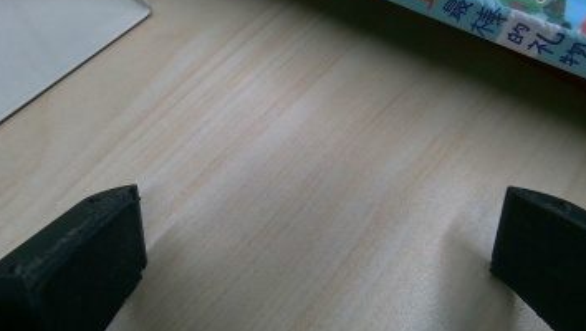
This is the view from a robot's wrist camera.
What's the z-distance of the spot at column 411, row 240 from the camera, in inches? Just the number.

3.9

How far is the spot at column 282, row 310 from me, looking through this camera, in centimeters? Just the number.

8.9

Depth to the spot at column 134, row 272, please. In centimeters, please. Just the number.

7.9

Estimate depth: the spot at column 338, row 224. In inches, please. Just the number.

4.0

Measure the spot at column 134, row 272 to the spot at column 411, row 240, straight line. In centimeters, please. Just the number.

7.1

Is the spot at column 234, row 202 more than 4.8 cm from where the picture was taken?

Yes

